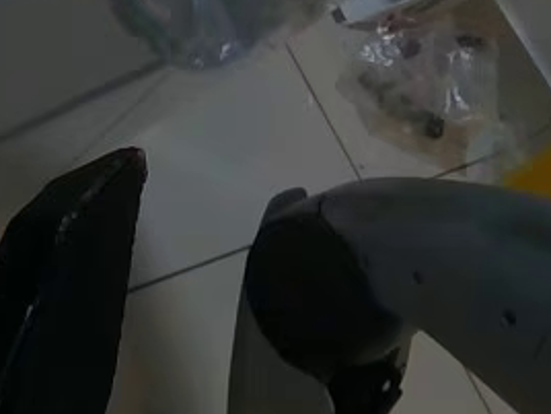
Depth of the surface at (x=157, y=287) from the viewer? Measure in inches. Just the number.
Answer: 30.6
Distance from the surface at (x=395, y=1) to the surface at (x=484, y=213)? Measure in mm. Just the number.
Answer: 818
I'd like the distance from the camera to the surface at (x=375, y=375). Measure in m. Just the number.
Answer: 0.413
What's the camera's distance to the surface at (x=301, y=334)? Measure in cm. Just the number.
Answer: 39.7
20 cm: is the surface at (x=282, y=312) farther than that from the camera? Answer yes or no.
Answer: Yes
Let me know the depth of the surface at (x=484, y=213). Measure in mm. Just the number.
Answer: 319
